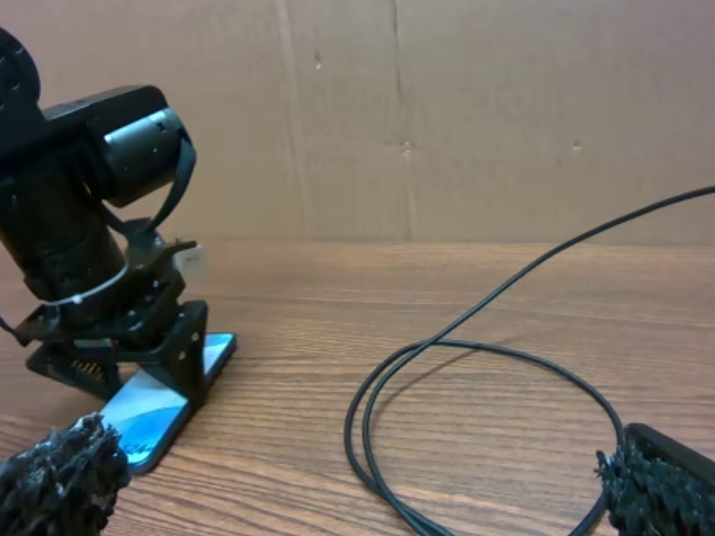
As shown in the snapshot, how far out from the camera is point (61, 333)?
1.111 ft

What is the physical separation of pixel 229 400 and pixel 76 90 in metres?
0.56

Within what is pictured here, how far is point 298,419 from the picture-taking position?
0.38m

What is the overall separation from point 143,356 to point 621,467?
31.1cm

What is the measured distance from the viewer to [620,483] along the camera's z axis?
0.303 feet

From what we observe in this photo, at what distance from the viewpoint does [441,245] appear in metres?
0.63

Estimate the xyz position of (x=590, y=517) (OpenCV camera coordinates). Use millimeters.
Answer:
(126, 135, 271)

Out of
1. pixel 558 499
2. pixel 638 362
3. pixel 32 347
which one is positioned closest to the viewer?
pixel 558 499

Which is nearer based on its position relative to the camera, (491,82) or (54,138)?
(54,138)

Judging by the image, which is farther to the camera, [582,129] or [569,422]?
[582,129]

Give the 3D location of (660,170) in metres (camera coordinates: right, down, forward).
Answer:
(0.323, -0.104, 0.528)

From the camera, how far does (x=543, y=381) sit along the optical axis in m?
0.38

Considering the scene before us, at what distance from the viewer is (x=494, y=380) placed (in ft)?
1.28

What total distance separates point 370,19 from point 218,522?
0.51 m

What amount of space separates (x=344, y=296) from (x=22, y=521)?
471 millimetres

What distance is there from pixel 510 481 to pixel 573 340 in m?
0.16

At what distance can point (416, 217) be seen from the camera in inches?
25.21

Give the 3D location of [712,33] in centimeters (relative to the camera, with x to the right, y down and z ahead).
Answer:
(33.8, -22.3, 46.7)

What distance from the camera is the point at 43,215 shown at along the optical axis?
301mm

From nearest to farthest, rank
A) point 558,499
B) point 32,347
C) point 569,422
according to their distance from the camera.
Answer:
point 558,499 < point 569,422 < point 32,347

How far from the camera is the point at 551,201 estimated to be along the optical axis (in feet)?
1.90

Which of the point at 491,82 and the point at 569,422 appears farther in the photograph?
the point at 491,82

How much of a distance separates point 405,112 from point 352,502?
17.08 inches
